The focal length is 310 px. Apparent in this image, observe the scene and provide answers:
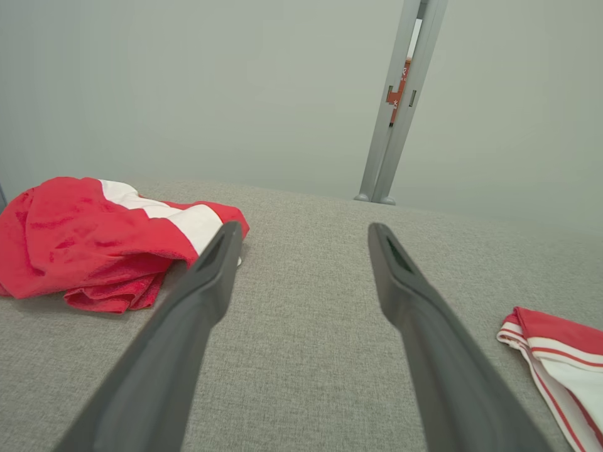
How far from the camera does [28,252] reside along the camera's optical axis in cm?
24.6

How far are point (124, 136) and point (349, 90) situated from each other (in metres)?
0.542

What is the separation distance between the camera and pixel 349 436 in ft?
0.605

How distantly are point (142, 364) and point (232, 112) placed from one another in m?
0.699

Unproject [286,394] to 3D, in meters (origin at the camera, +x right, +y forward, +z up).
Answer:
(-0.010, 0.199, -0.109)

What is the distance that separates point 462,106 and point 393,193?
24.5cm

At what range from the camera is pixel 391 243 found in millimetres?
94

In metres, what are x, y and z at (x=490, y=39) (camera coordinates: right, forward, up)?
(0.380, 0.595, 0.376)

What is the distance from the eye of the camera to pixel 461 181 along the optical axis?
0.755 m

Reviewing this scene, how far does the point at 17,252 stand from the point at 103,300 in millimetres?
102

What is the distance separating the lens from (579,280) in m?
0.342

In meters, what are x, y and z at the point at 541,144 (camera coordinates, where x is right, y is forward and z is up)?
(0.557, 0.700, 0.190)

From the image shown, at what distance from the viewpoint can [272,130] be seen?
705 mm

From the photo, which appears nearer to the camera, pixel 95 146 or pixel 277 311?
pixel 277 311

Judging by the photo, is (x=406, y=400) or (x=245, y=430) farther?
(x=406, y=400)

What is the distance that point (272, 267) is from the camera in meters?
0.294

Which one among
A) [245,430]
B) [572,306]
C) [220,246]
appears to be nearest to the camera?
[220,246]

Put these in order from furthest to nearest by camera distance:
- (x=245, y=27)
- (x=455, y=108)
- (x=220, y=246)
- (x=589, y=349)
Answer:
(x=455, y=108) → (x=245, y=27) → (x=589, y=349) → (x=220, y=246)

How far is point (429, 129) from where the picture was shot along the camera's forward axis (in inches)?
27.32

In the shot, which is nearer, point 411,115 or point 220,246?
point 220,246

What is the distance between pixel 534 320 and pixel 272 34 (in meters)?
0.637

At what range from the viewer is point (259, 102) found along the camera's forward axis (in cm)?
67.3

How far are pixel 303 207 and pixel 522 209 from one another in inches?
26.78
